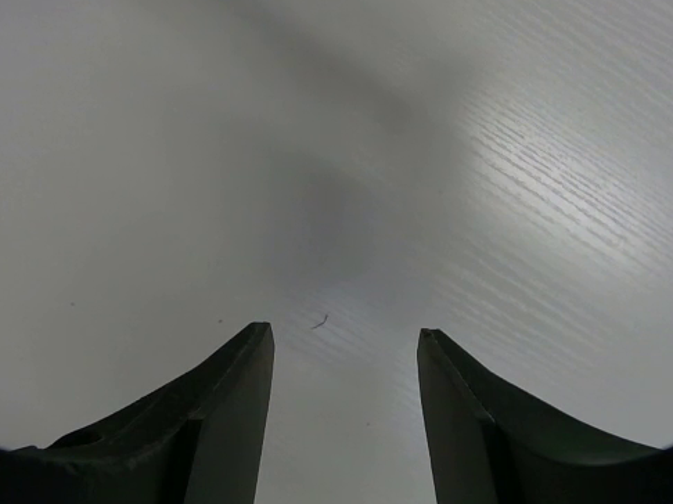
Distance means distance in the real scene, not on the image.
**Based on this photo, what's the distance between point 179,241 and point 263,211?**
Just about 45 millimeters.

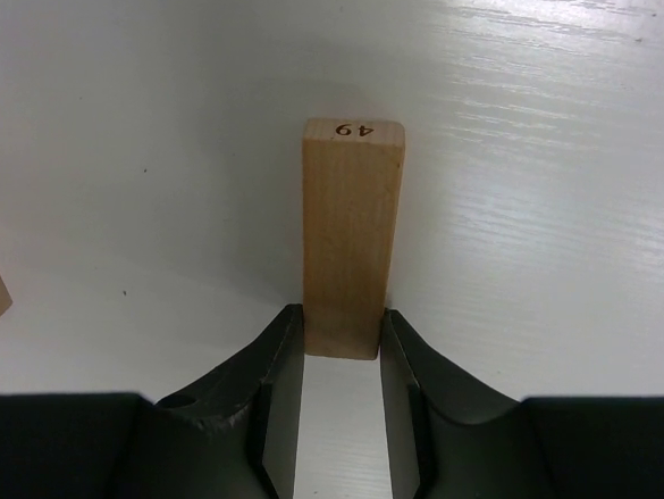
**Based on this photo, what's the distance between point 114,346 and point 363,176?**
Just about 124 millimeters.

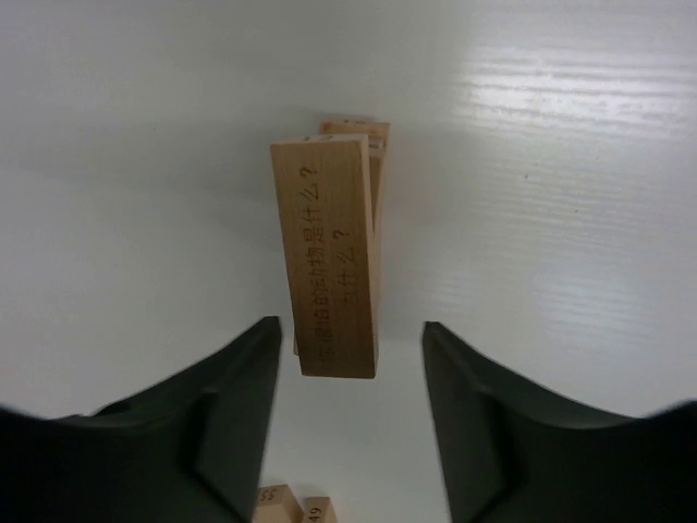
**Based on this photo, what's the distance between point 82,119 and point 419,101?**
Just about 150 millimeters.

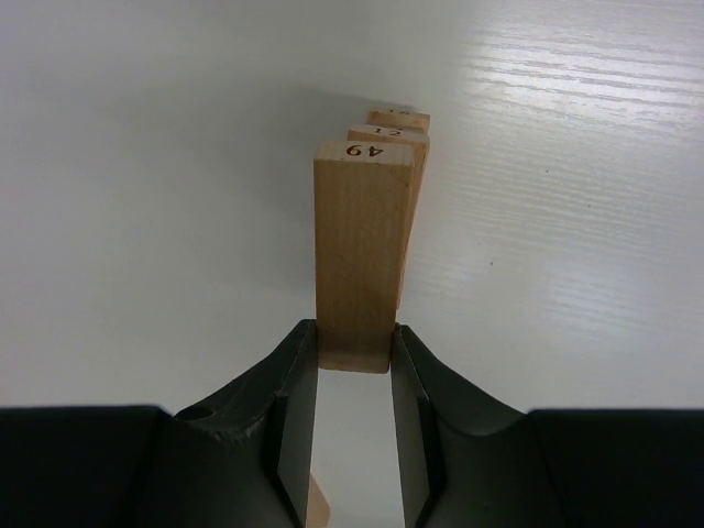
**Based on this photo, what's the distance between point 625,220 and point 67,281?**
Just about 310 millimeters.

